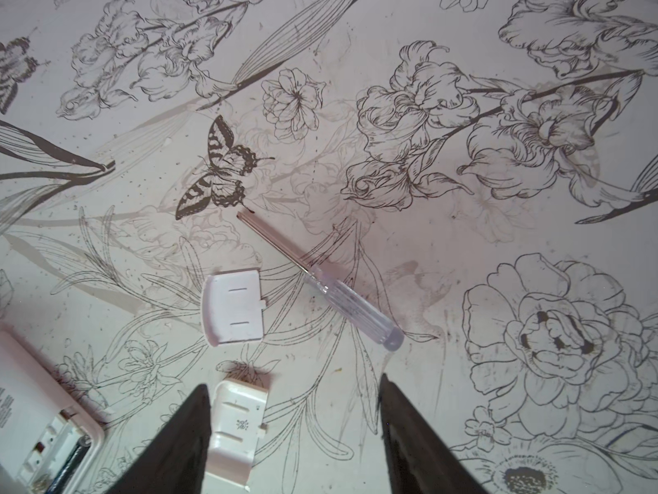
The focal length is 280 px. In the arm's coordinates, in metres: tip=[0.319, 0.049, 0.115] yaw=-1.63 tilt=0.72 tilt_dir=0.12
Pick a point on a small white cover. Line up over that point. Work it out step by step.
Small white cover: at (237, 428)
Spot straight below the gripper: (314, 355)
Error right in the picture ≈ -0.054 m
Error up in the picture ≈ -0.045 m
Picture right, in the arm's axes = (cos(yaw), sin(yaw)) = (cos(-1.63), sin(-1.63)) = (-0.059, -0.998)
Picture up, in the arm's axes = (-sin(yaw), cos(yaw)) = (0.998, -0.059)
Move = error right × picture right + error up × picture up = -0.054 × (-0.059, -0.998) + (-0.045) × (0.998, -0.059) = (-0.042, 0.057) m
New position = tip + move = (0.319, 0.049) + (-0.042, 0.057) = (0.277, 0.106) m
Distance to move = √((-0.042)² + 0.057²) = 0.071 m
Lined up before the move (within 0.02 m)? 0.071 ≥ 0.02, so no
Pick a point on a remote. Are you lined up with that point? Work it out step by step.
Remote: at (20, 412)
Spot straight below the gripper: (314, 355)
Error right in the picture ≈ -0.210 m
Error up in the picture ≈ -0.037 m
Picture right, in the arm's axes = (cos(yaw), sin(yaw)) = (cos(-1.63), sin(-1.63)) = (-0.059, -0.998)
Picture up, in the arm's axes = (-sin(yaw), cos(yaw)) = (0.998, -0.059)
Move = error right × picture right + error up × picture up = -0.210 × (-0.059, -0.998) + (-0.037) × (0.998, -0.059) = (-0.025, 0.212) m
New position = tip + move = (0.319, 0.049) + (-0.025, 0.212) = (0.294, 0.261) m
Distance to move = √((-0.025)² + 0.212²) = 0.213 m
Lined up (within 0.02 m)? 0.213 ≥ 0.02, so no
